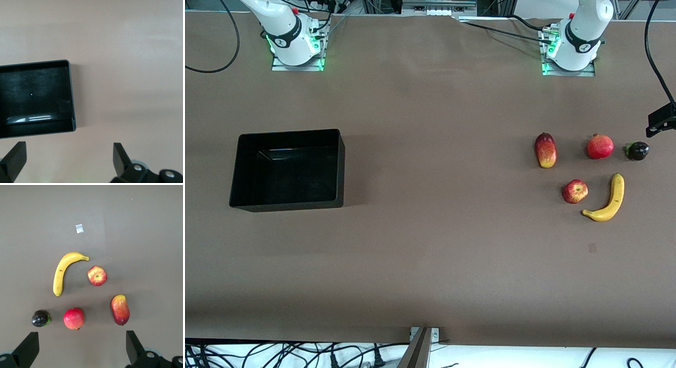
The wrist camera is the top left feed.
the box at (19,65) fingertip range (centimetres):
38
